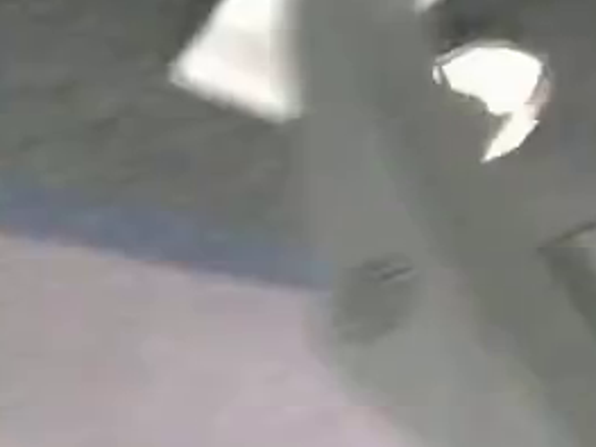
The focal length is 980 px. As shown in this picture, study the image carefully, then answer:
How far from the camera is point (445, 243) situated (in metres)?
0.974

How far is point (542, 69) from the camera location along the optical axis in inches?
63.28

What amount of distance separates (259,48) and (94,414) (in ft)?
2.998

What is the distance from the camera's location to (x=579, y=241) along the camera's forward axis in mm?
2027

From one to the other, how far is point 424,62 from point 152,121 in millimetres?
406

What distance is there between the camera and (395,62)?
1185 millimetres

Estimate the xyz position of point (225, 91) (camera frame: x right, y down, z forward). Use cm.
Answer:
(-10.3, -18.0, 138.4)

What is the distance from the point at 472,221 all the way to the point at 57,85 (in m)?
0.603

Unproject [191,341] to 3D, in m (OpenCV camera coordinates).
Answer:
(-0.205, 0.225, 1.844)

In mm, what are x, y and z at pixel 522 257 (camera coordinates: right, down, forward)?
(231, 37, 1031)

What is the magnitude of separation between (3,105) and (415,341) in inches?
26.36

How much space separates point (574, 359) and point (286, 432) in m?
1.364

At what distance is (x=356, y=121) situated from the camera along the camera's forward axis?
1.092m

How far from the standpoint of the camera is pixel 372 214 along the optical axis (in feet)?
3.427

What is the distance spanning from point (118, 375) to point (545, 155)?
2.895 feet

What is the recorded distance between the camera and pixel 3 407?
179.8 cm

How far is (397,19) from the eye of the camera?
1.266 metres

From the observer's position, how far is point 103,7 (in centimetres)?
125.0
